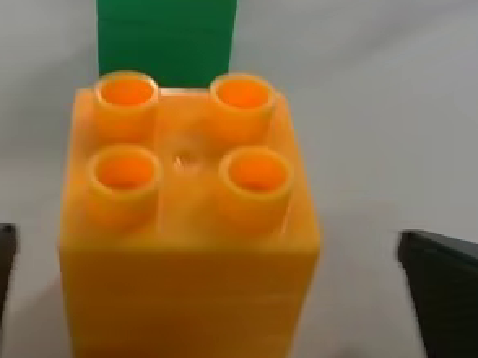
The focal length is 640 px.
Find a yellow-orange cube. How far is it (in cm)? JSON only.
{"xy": [191, 230], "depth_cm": 8.0}
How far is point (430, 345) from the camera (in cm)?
9.7
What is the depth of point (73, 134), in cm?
9.2
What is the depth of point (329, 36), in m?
0.18
